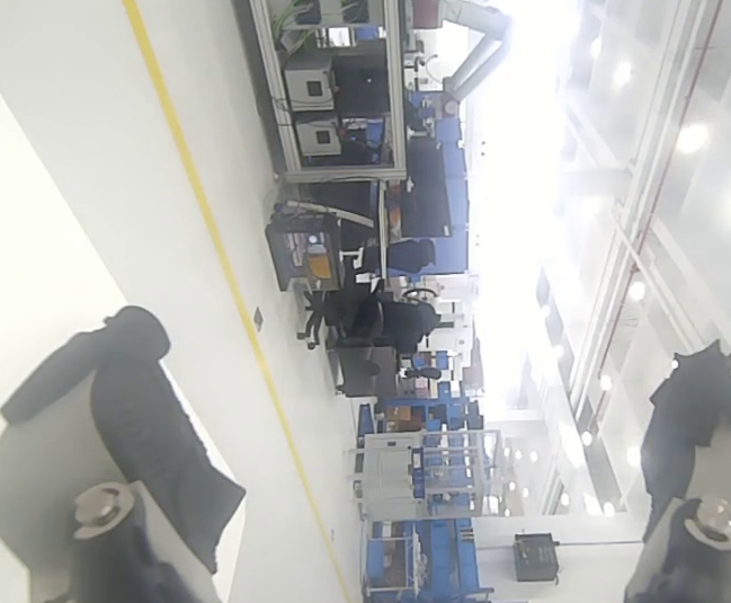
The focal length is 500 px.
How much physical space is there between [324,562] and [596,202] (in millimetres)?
4891

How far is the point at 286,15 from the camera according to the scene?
306.6cm

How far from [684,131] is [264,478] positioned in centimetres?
497.8

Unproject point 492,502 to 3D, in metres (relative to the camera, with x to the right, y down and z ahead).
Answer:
(1.745, 2.717, 6.278)

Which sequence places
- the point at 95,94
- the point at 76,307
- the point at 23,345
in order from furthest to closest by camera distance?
the point at 95,94 → the point at 76,307 → the point at 23,345

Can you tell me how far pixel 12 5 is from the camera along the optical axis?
1.54 meters

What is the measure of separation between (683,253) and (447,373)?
2.86 metres

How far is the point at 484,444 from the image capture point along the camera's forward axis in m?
6.14

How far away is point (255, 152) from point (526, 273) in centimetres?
371.9

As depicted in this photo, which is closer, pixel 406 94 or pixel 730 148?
pixel 406 94

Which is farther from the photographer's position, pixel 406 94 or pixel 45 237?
pixel 406 94

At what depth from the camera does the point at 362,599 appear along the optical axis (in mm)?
5664

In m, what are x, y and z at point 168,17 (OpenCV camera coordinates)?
(-0.775, -1.142, 2.323)

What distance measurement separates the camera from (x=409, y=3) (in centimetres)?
325.5

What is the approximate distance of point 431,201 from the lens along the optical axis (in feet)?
11.67

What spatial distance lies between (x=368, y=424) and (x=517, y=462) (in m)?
2.03

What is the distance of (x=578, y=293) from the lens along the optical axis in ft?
20.15

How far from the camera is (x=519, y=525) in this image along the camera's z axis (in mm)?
5947

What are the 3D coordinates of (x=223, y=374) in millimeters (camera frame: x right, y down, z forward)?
(-675, 393, 2595)

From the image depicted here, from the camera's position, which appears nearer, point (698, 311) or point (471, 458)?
point (698, 311)

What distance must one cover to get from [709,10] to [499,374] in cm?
412.9

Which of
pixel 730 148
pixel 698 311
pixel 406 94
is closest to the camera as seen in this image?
pixel 406 94

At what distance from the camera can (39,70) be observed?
63.39 inches
